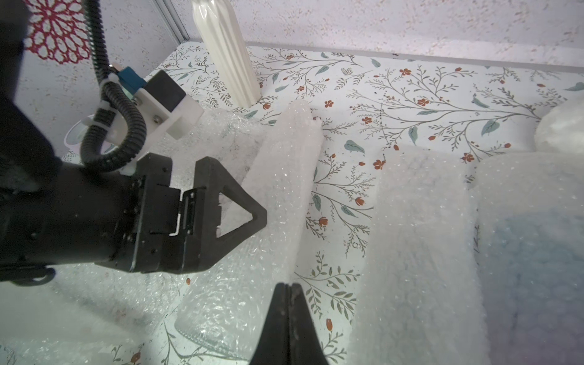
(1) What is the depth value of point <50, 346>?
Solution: 0.193 m
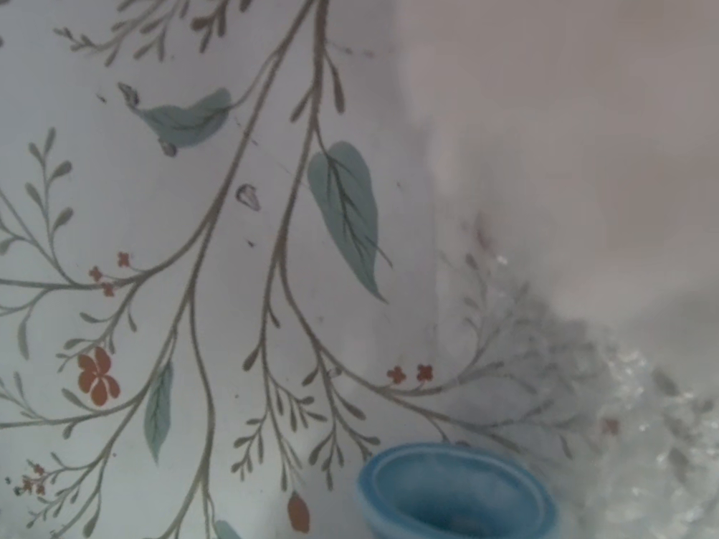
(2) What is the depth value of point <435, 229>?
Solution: 0.101 m
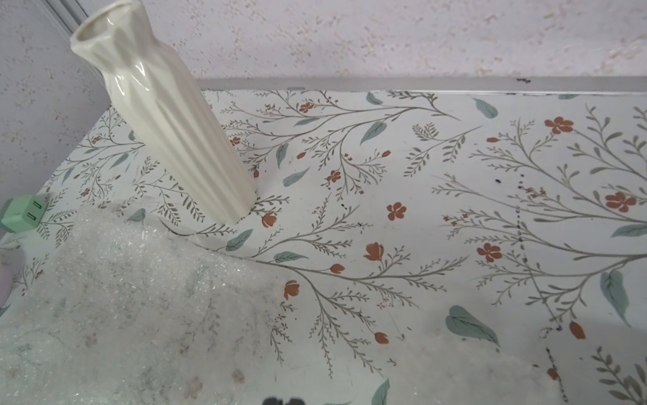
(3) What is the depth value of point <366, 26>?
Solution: 0.399 m
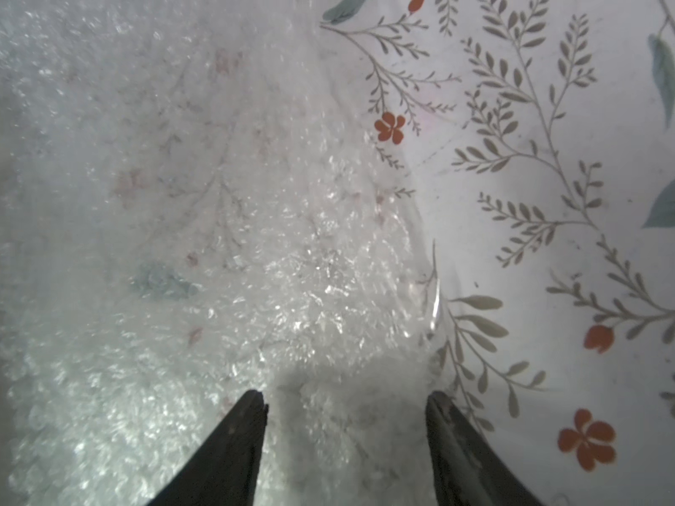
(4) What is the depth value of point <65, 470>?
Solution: 0.118 m
